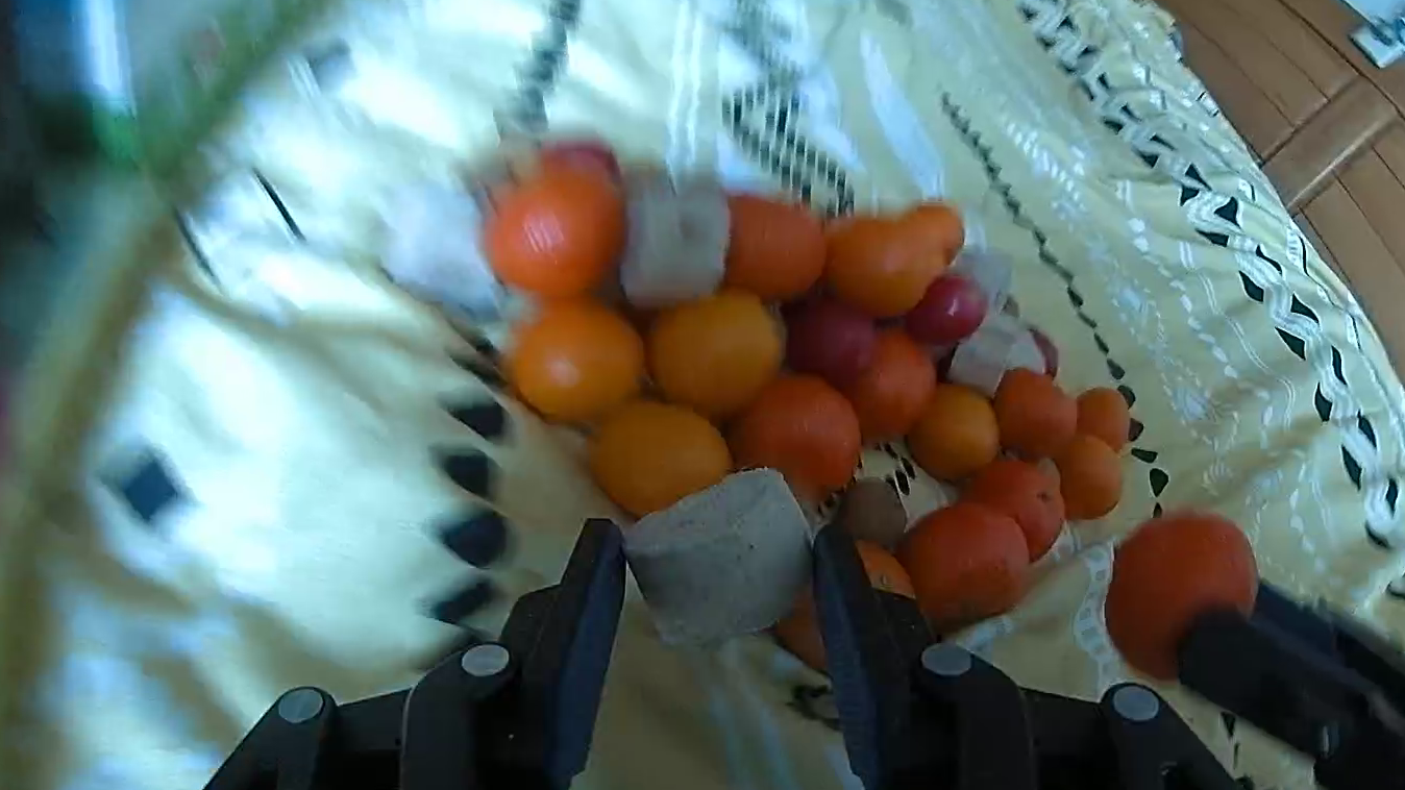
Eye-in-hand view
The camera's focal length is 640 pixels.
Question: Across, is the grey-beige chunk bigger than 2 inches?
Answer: No

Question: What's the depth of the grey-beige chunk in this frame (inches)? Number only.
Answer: 4.3

